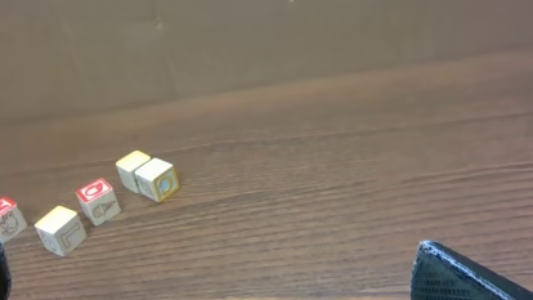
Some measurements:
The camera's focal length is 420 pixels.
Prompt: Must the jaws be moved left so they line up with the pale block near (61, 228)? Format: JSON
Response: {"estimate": true}

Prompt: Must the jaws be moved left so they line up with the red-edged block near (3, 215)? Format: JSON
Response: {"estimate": true}

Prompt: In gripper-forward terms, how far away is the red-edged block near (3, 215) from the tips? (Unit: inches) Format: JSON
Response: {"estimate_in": 10.3}

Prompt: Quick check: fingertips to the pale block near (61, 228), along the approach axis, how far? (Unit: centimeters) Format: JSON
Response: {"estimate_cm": 22.6}

